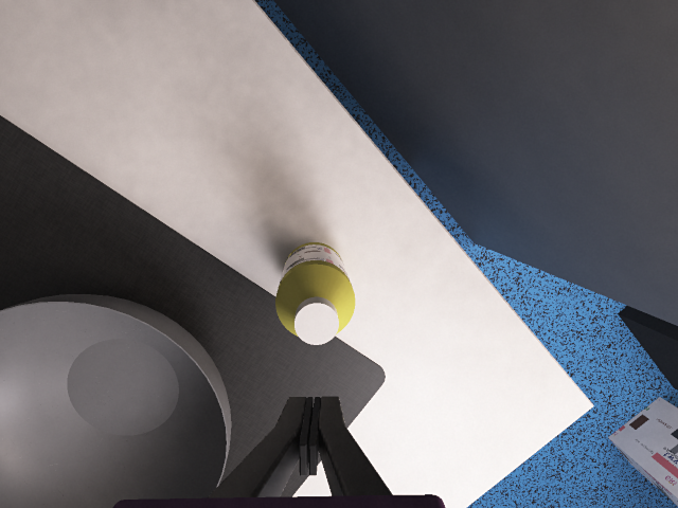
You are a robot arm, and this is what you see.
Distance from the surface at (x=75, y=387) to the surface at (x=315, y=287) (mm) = 307
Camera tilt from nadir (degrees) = 13
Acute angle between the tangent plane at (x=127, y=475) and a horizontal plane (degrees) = 33
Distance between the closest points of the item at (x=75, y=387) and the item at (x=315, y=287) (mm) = 80
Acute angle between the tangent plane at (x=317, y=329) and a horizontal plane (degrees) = 0
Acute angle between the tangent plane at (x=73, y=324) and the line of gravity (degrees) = 58
